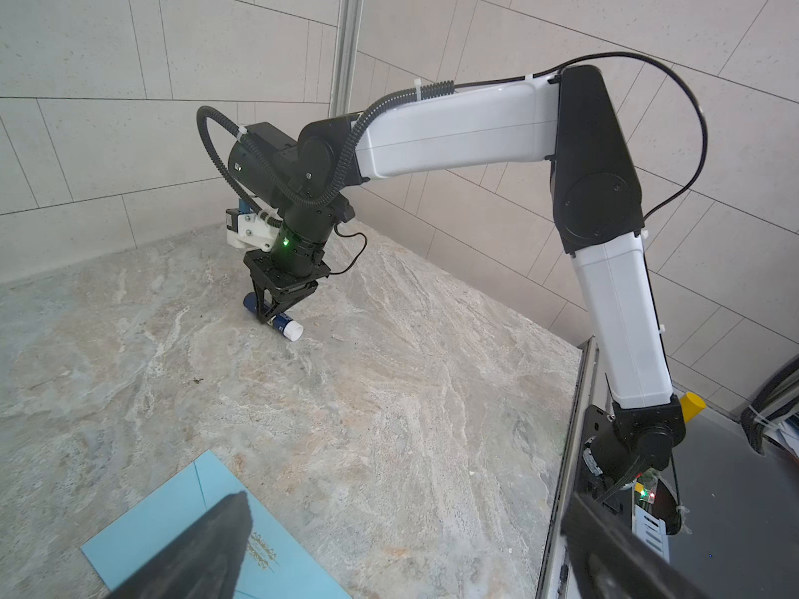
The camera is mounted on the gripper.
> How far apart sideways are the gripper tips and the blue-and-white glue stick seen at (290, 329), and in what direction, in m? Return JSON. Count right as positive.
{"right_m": -0.162}
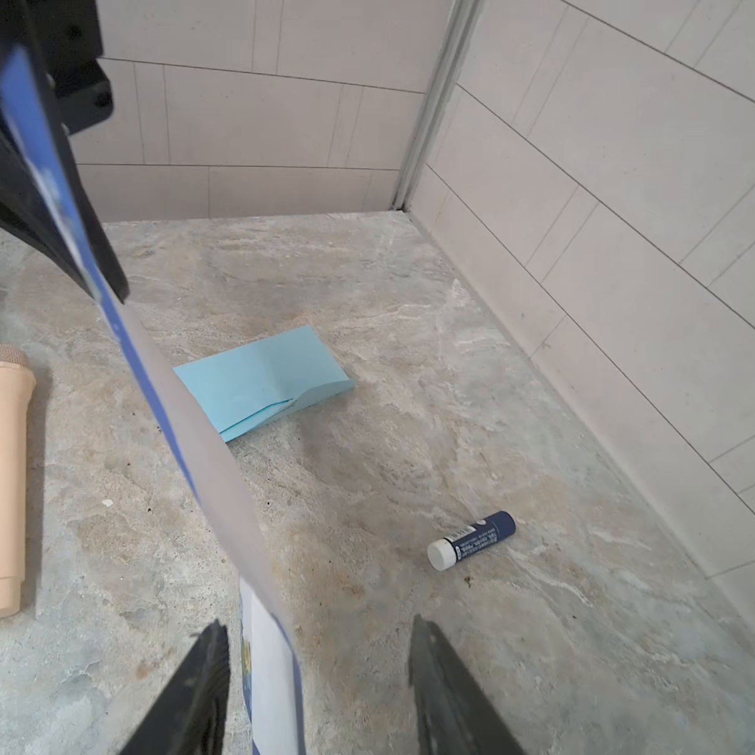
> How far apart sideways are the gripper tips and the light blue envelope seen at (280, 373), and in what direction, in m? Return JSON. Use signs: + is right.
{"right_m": -0.043}
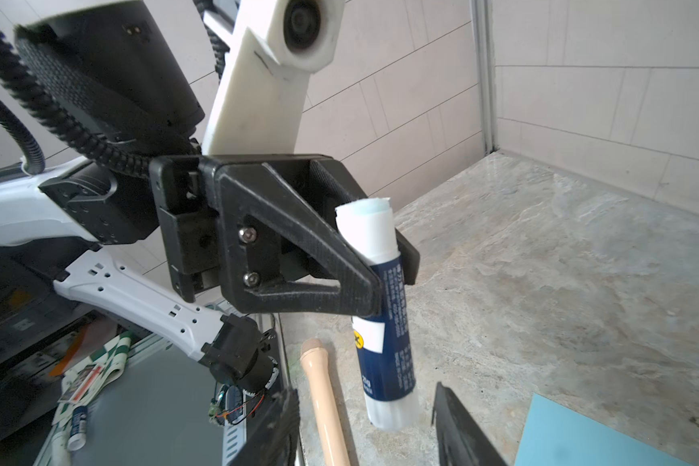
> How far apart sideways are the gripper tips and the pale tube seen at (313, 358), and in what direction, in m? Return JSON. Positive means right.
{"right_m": -0.086}
